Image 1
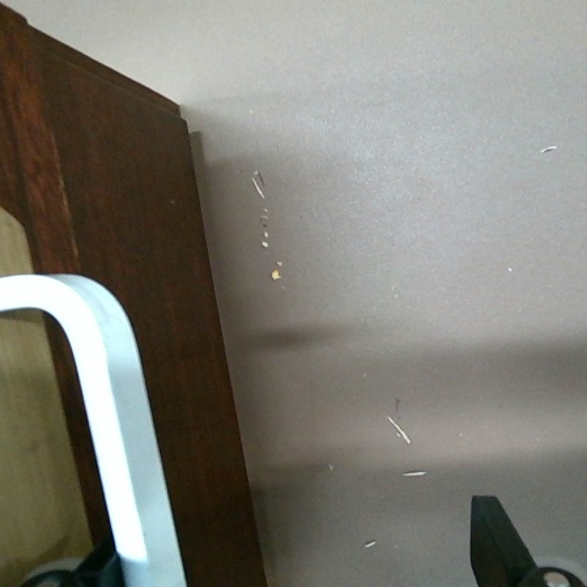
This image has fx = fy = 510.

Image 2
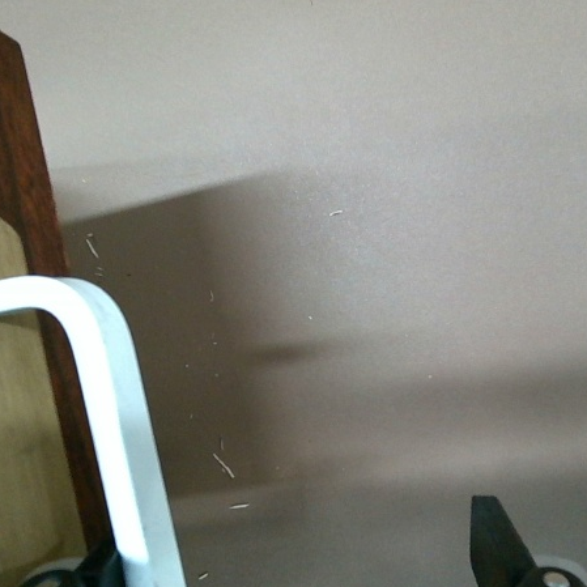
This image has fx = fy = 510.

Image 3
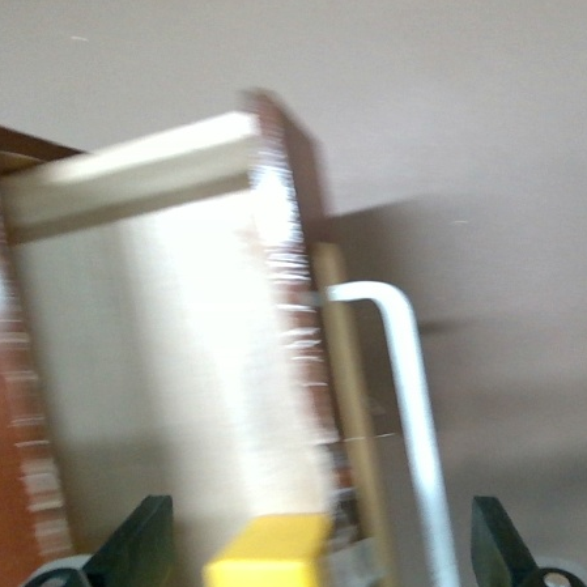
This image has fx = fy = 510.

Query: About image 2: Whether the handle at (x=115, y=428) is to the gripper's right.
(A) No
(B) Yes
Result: A
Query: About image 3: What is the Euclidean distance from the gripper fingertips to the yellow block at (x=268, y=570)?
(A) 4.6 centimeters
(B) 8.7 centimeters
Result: B
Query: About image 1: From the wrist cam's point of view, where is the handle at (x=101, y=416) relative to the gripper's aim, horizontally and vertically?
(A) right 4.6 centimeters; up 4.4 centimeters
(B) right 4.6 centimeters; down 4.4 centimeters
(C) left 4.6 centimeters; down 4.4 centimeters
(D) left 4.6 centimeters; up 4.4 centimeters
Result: D
